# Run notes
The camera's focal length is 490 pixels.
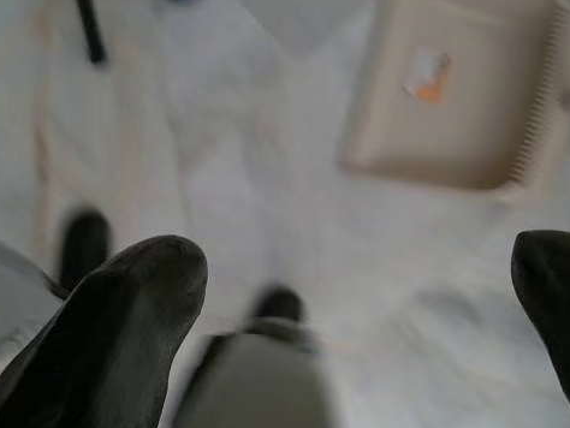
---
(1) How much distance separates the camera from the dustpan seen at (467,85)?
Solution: Close to 0.617 metres.
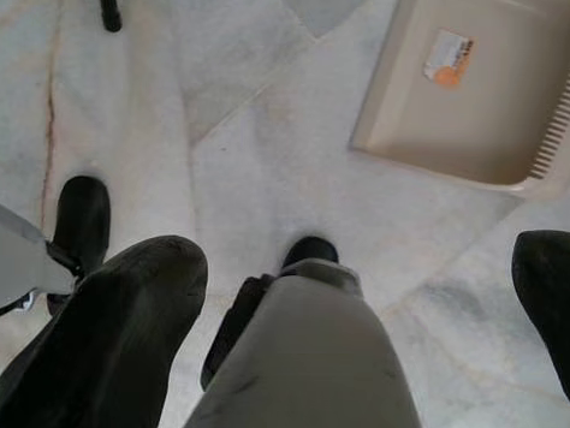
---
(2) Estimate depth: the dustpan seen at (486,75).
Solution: It's roughly 0.594 metres from the lens.
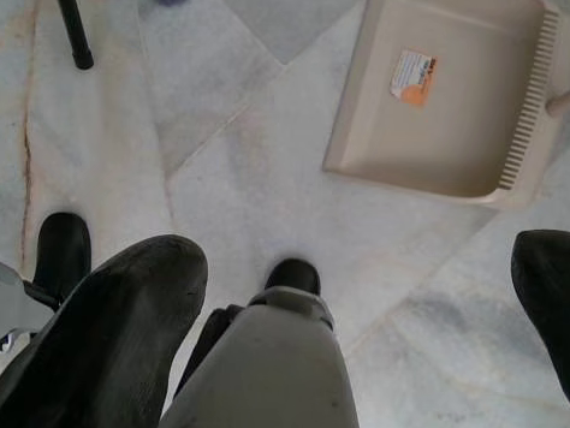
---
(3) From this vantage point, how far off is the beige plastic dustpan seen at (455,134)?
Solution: I'd estimate 0.609 metres.
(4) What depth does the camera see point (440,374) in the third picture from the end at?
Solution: The camera is 0.634 metres from point (440,374) in the third picture from the end.
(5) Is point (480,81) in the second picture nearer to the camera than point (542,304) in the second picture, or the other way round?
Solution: That's point (542,304) in the second picture.
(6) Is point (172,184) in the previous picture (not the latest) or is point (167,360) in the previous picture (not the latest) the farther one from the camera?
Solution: Farther: point (172,184) in the previous picture (not the latest)
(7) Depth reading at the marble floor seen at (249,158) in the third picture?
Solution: The depth is 0.641 metres.
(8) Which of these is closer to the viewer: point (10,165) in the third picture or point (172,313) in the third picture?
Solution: Point (172,313) in the third picture is nearer the lens.
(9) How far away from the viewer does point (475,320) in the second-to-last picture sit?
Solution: Around 0.624 metres.
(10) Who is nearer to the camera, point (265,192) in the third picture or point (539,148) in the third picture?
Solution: I'd say point (539,148) in the third picture.
